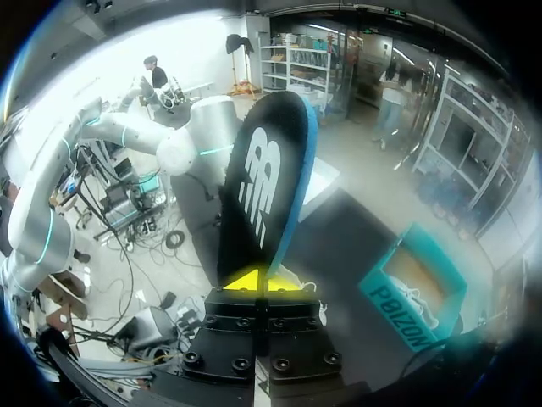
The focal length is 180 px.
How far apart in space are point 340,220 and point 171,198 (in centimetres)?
180.5

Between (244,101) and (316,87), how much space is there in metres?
1.917

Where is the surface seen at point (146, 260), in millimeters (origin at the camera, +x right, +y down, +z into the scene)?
(-1121, 521, 1366)

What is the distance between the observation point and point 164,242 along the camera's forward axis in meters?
1.491

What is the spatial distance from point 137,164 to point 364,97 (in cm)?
610.6

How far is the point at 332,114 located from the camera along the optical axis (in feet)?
9.784

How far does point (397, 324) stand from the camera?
1.187 feet

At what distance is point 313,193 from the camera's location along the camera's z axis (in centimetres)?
66.3

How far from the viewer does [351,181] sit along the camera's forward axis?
6.551 ft

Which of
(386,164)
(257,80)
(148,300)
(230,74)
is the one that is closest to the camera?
(148,300)

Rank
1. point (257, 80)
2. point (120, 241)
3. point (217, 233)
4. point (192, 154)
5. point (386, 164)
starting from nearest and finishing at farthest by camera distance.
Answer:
point (192, 154) < point (217, 233) < point (120, 241) < point (386, 164) < point (257, 80)

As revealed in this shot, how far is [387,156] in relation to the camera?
2.340m

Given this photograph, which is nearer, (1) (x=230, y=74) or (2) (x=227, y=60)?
(2) (x=227, y=60)

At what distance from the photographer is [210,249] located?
63.4cm

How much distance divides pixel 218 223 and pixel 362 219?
612 mm

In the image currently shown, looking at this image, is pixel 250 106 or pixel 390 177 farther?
pixel 250 106

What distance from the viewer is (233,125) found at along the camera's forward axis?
0.347 meters

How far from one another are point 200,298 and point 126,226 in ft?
4.148

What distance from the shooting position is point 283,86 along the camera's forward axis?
402.8cm

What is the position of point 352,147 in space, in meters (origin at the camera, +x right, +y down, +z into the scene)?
(1.363, -0.899, 2.457)

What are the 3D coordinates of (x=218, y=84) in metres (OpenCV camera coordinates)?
(-1.230, -3.140, 3.755)

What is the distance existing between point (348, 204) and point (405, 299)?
19.47 inches

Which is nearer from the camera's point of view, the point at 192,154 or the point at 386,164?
the point at 192,154
